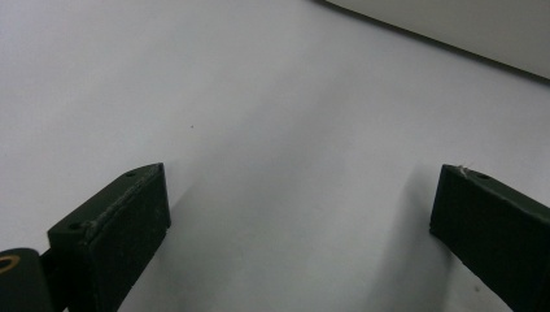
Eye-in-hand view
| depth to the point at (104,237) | 5.9 cm. |
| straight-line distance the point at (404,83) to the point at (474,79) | 3.4 cm. |
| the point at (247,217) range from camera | 10.2 cm. |
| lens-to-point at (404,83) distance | 12.9 cm. |
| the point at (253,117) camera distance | 12.1 cm. |
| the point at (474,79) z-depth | 13.0 cm. |
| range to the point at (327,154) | 11.3 cm. |
